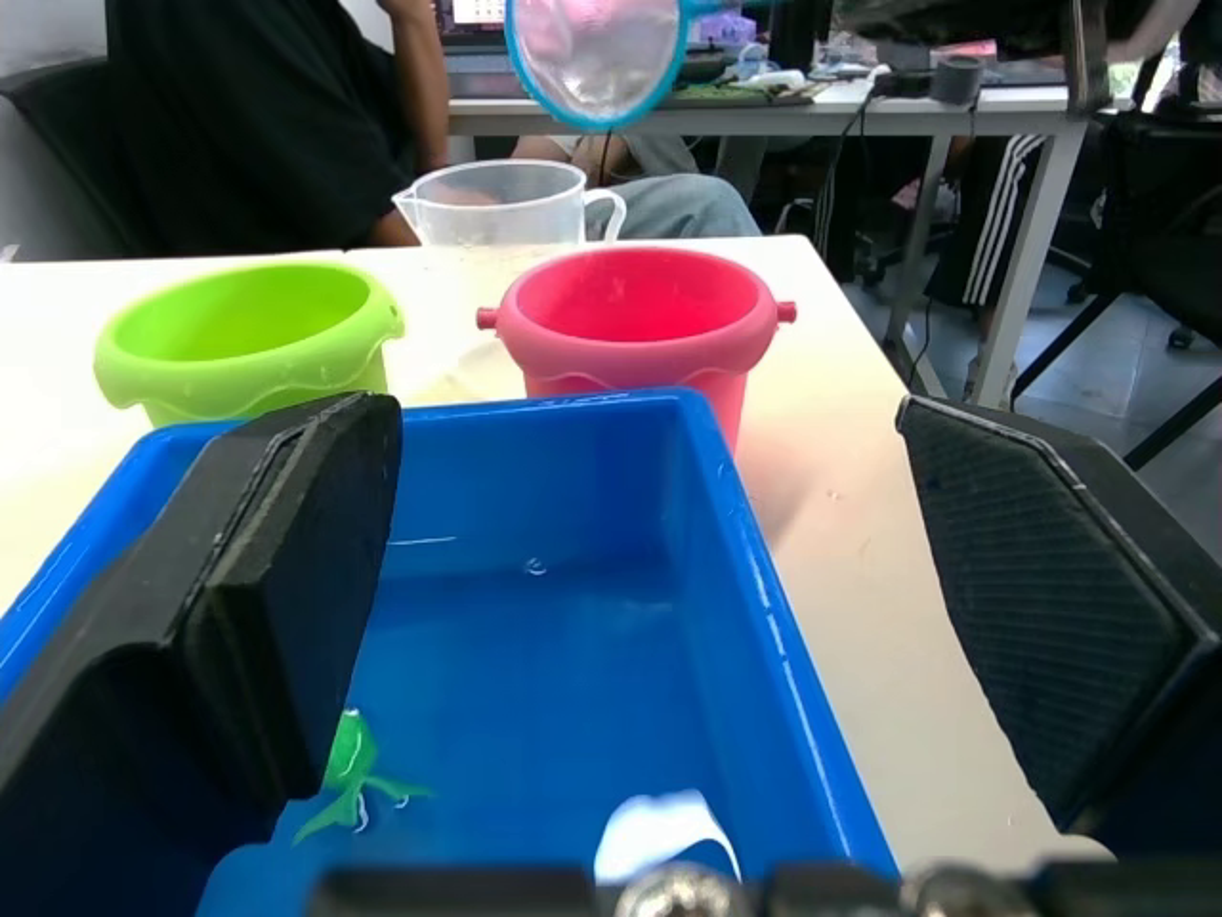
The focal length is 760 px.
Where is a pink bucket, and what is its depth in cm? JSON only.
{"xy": [600, 319], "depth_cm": 37.4}
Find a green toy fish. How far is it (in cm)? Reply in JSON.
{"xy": [350, 763], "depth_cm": 22.1}
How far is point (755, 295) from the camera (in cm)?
31.8
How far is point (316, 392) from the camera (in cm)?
30.2
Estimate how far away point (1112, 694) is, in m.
0.061
